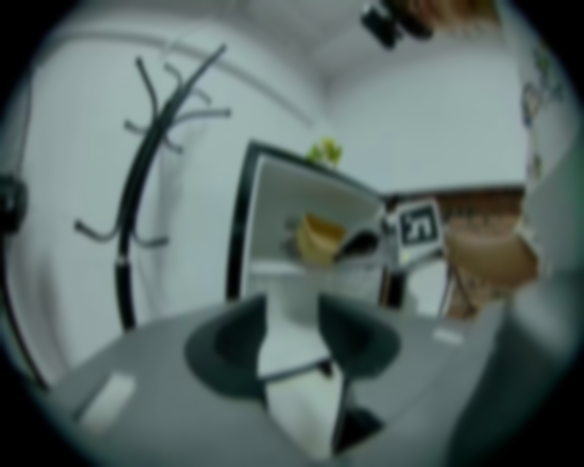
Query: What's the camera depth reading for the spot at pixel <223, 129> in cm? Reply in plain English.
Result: Around 59.4 cm.
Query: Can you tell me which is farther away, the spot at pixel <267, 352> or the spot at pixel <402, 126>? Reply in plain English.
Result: The spot at pixel <402, 126> lies farther out.
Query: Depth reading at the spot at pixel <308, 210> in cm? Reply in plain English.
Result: Its depth is about 47.1 cm.
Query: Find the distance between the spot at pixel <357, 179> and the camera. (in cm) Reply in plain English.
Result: The depth is 89.2 cm.
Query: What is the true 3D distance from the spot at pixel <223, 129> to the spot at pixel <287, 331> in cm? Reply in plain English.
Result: It's about 95.3 cm.
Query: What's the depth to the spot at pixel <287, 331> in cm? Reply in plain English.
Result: 35.1 cm, roughly.
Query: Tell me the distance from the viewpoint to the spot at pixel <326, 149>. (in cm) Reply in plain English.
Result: Roughly 37.1 cm from the viewpoint.
